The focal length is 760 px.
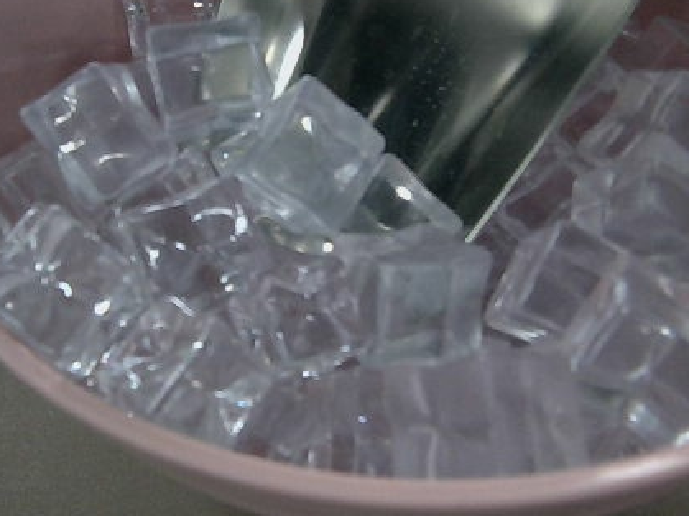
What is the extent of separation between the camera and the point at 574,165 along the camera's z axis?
0.629 ft

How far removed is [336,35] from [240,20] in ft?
0.087

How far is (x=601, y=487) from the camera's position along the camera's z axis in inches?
4.29

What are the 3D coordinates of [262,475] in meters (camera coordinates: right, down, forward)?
(-0.013, 0.033, 0.119)

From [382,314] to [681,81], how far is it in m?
0.093

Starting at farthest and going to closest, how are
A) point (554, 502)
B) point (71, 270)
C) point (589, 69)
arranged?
1. point (589, 69)
2. point (71, 270)
3. point (554, 502)

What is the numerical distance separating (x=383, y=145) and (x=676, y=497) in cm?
11.3

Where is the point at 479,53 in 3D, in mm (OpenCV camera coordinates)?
(33, -50, 188)

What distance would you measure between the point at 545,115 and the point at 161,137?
0.317 feet

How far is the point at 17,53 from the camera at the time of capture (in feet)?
0.597

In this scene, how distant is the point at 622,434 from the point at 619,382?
0.033 ft

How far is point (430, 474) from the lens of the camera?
13.7cm

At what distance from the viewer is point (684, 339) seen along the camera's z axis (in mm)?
150

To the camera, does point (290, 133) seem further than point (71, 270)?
Yes

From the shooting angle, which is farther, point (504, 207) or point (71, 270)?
point (504, 207)

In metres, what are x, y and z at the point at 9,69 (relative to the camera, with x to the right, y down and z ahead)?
(-0.082, -0.046, 0.180)

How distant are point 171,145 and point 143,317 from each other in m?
0.050

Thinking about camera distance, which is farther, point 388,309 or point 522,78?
point 522,78

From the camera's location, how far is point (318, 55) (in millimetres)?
197

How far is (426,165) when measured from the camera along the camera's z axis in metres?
0.195

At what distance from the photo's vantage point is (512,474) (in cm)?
13.6

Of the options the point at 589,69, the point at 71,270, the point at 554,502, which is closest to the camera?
the point at 554,502

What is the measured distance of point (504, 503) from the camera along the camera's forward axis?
10.7cm
